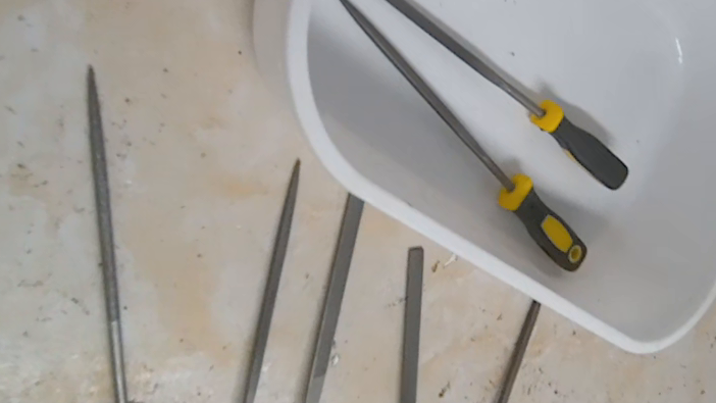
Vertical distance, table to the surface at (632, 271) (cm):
3.3
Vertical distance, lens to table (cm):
23.0
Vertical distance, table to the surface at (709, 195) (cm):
4.8
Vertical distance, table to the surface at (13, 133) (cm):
0.0
